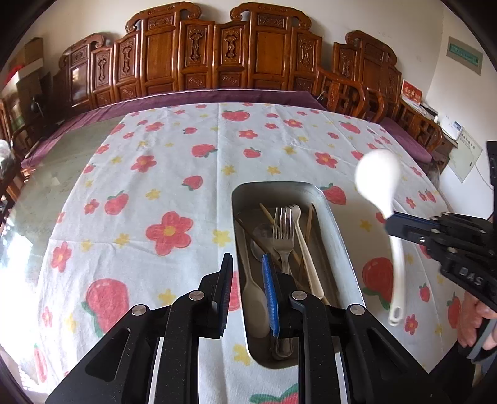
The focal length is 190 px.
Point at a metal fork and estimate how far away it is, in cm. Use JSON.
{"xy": [283, 220], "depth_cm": 24.2}
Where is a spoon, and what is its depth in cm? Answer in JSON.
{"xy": [378, 170], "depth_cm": 13.9}
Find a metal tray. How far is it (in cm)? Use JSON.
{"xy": [326, 247], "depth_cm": 23.0}
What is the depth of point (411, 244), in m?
0.261
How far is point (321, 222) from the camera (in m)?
0.243
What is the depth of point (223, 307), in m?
0.078
